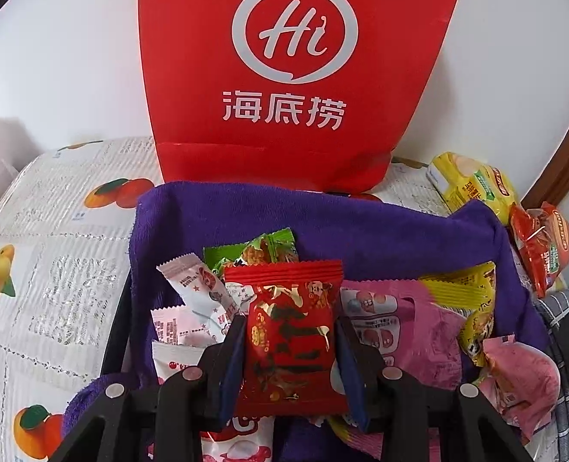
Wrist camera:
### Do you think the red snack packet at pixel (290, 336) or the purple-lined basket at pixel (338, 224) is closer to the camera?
red snack packet

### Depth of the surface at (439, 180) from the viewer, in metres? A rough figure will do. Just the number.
0.30

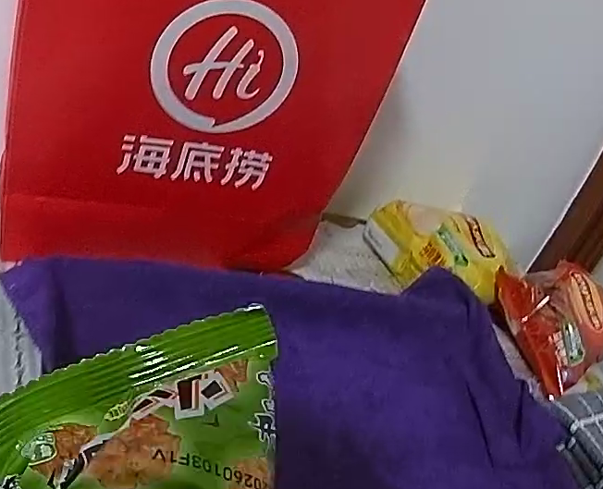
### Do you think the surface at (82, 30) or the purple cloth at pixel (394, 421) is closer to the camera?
surface at (82, 30)

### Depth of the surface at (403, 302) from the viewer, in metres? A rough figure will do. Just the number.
0.42

